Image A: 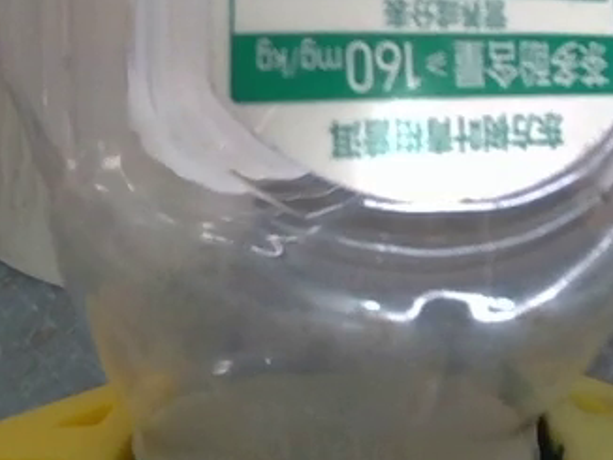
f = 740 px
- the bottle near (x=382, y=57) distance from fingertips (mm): 55
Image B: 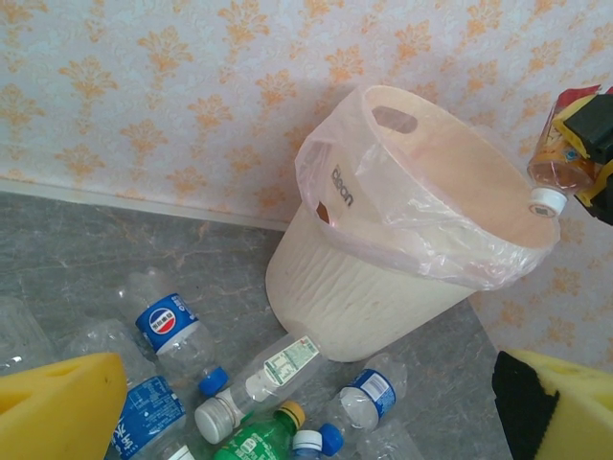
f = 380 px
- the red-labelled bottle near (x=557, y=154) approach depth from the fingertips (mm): 275
